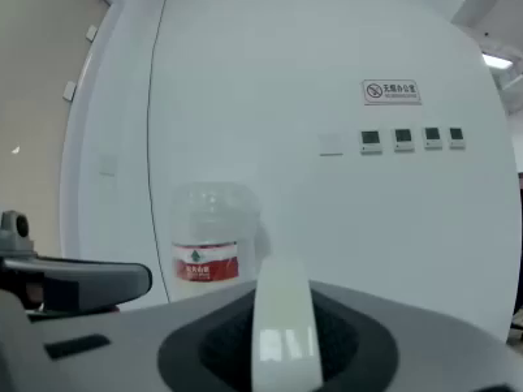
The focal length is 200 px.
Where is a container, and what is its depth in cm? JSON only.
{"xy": [216, 215], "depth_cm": 48.6}
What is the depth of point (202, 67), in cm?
82.9
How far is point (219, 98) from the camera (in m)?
0.792
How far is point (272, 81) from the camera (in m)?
0.771
